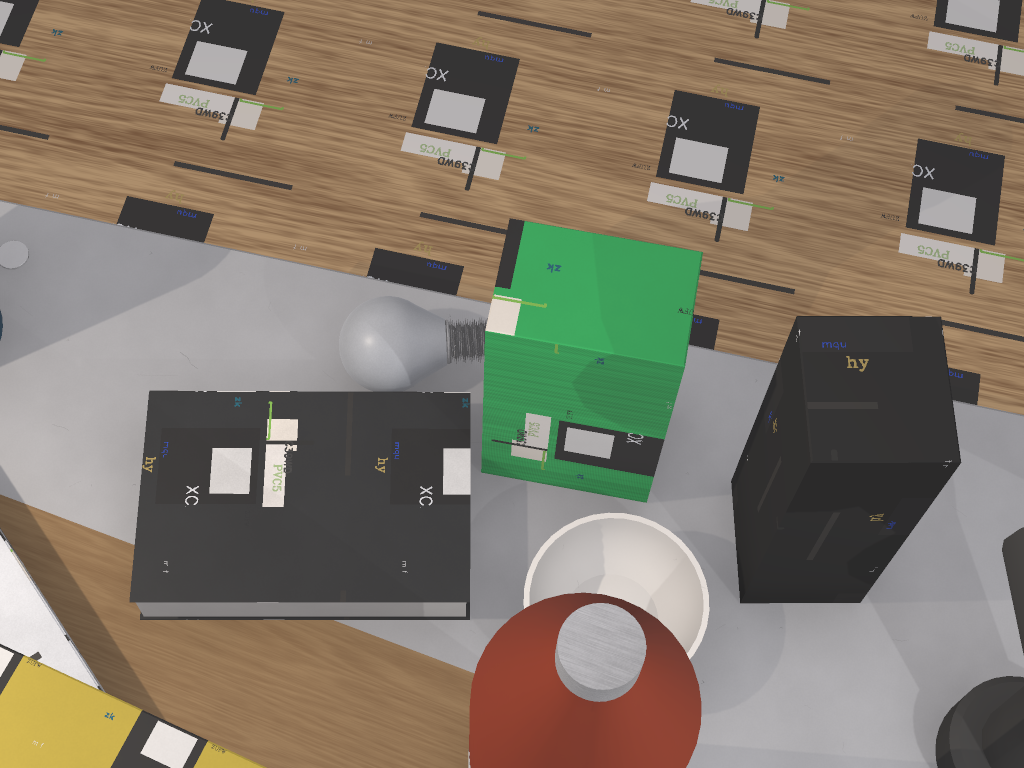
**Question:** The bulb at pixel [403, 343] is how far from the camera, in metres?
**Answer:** 0.89

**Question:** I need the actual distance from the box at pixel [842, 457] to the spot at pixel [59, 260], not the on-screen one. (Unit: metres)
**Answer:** 0.49

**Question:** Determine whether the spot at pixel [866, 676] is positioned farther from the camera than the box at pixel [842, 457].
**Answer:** yes

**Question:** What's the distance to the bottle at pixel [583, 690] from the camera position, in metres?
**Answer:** 0.55

